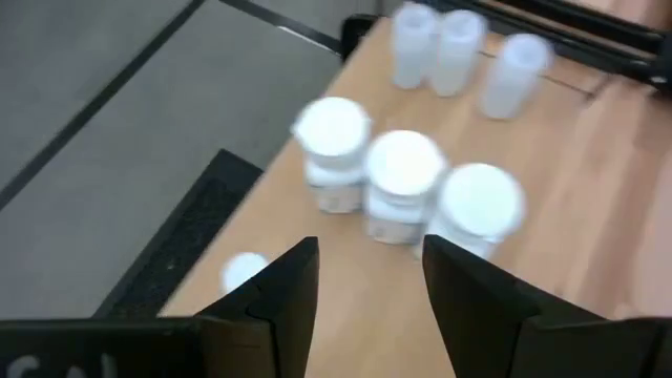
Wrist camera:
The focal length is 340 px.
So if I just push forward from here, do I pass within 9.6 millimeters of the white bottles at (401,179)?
no
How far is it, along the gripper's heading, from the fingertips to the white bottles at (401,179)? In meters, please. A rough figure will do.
Approx. 0.07 meters.
